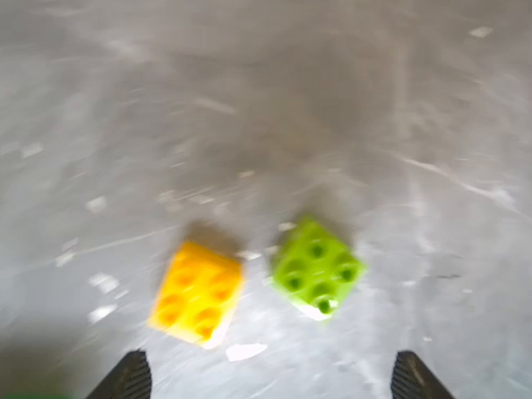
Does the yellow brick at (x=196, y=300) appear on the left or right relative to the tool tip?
left
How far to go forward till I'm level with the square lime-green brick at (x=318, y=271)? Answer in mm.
about 63 mm
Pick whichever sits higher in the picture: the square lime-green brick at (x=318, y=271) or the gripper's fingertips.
the square lime-green brick at (x=318, y=271)
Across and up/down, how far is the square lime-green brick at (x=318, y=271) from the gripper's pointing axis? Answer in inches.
right: 0.9 in, down: 1.0 in
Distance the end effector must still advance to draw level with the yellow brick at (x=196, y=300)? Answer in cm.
about 5.4 cm
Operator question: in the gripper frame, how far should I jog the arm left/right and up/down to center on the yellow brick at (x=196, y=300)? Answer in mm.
left: 31 mm, down: 34 mm
